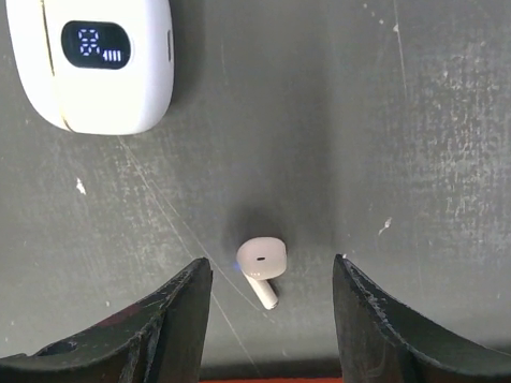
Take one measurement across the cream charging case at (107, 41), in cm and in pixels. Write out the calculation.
Physical size: about 4.4 cm
Edges: (12, 41), (172, 41)
Apparent size = 172 - 12 = 160 px
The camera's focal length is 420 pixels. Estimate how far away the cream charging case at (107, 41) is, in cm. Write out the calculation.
Depth = focal length * physical size / apparent size = 420 * 4.4 / 160 = 11.6 cm
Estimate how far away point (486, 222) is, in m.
0.148
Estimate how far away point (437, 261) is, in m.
0.155
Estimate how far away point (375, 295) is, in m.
0.106
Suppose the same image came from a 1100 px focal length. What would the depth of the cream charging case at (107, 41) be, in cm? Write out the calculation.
Depth = focal length * physical size / apparent size = 1100 * 4.4 / 160 = 30.2 cm
